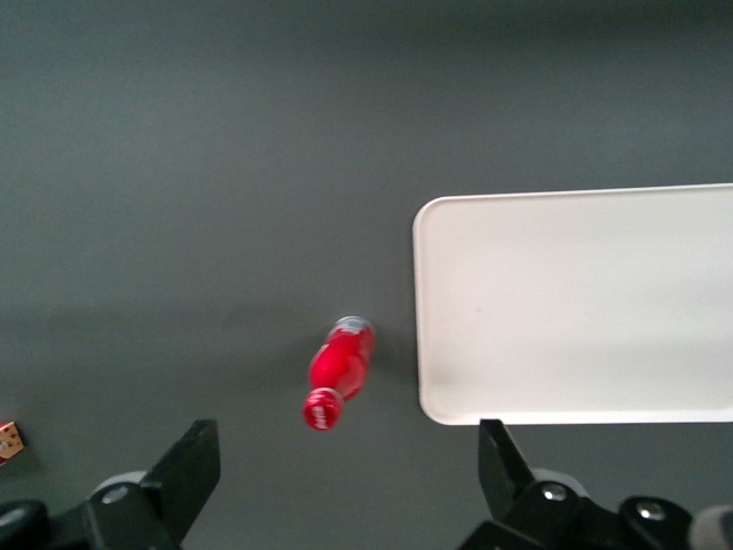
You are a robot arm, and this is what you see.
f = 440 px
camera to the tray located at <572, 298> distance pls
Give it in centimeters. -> Looks like 49.6 cm.
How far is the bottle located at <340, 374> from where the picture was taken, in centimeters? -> Approximately 39.6 cm.
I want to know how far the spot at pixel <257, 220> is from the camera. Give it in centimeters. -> Estimated at 51.0 cm.
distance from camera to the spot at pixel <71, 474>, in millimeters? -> The depth is 595 mm.
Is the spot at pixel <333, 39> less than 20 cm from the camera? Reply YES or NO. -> NO
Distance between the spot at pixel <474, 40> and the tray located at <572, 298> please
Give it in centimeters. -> Best guess: 29.8 cm.
